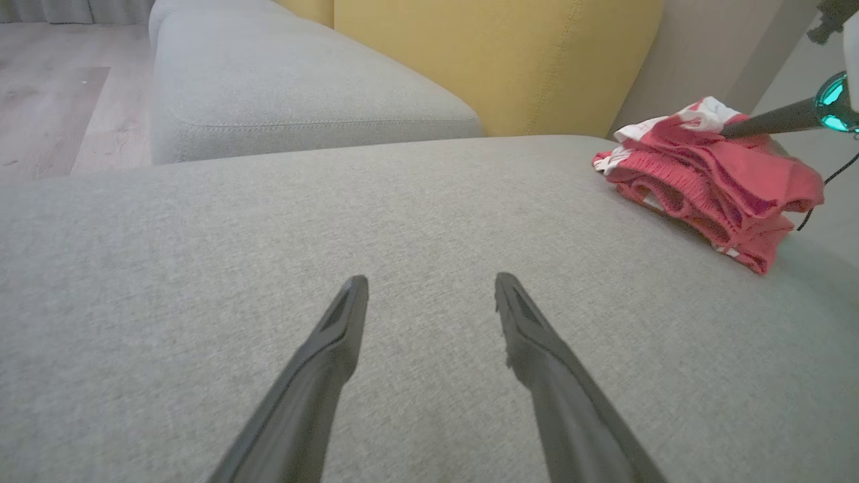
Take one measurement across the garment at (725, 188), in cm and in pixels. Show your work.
Real span ≈ 16.3 cm
Edge pixels: (642, 123), (785, 235)
Apparent span = √((785 − 642)² + (235 − 123)²) = 182 px
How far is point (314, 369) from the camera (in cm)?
7.0
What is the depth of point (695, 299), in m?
0.218
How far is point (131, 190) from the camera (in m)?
0.216
